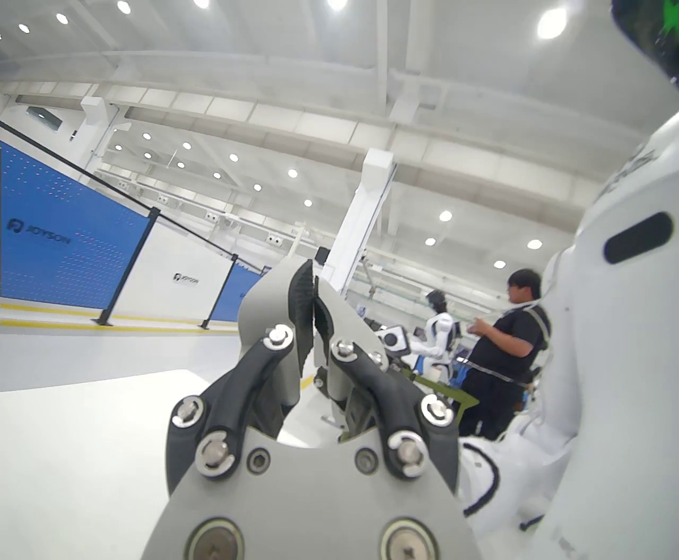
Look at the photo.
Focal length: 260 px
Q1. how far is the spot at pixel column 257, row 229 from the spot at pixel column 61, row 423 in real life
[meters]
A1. 6.70 m

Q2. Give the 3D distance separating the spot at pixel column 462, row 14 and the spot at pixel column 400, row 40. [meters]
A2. 0.69 m

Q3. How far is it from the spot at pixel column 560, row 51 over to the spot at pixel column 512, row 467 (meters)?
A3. 3.48 m

